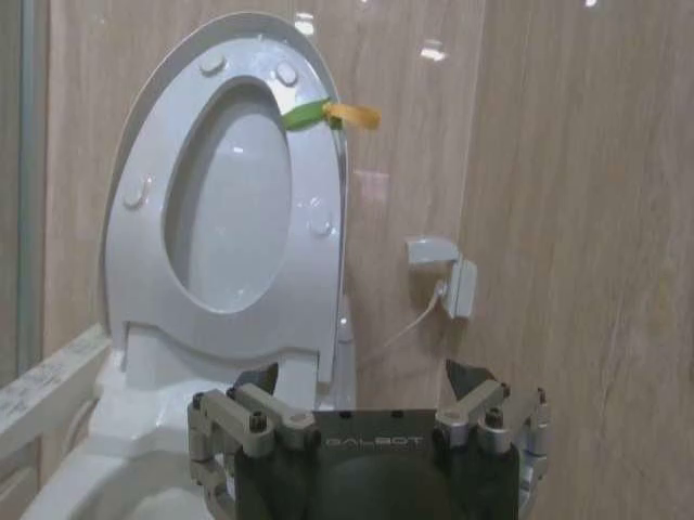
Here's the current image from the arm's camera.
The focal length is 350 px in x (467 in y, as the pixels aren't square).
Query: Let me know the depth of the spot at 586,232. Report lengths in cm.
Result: The spot at 586,232 sits about 43 centimeters away.
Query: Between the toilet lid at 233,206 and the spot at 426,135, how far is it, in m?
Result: Close to 0.52 meters.
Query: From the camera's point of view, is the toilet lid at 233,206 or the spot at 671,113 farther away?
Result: The farther one is the toilet lid at 233,206.
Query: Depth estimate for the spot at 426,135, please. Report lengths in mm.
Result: The depth is 904 millimeters.
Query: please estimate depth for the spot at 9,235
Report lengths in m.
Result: That's 0.87 meters.
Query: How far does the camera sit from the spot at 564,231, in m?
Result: The spot at 564,231 sits about 0.47 meters away.
